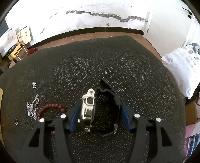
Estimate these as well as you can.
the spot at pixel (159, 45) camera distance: 857 mm
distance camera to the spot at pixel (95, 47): 202 mm
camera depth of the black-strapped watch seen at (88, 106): 77 mm
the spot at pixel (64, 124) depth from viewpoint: 63 mm
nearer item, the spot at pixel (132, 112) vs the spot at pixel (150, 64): the spot at pixel (132, 112)
